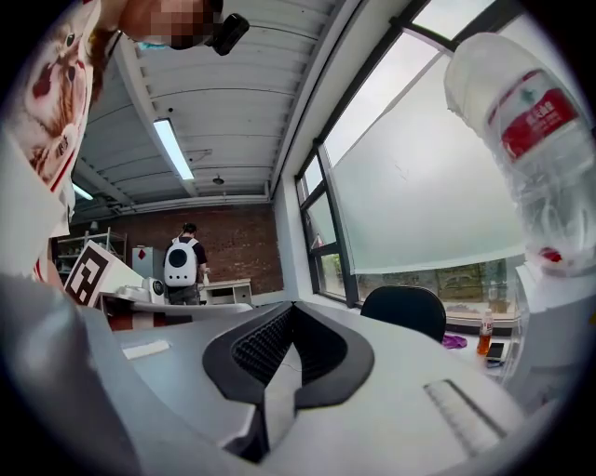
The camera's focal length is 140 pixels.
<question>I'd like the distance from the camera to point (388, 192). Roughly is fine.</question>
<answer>about 37 inches</answer>
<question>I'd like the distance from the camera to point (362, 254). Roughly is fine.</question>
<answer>about 50 inches</answer>
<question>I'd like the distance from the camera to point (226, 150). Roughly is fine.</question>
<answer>about 75 inches</answer>
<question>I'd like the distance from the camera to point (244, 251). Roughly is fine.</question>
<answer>about 116 inches</answer>
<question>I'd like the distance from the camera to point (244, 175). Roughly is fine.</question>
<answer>about 103 inches</answer>
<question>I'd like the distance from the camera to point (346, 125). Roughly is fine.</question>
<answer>about 48 inches</answer>
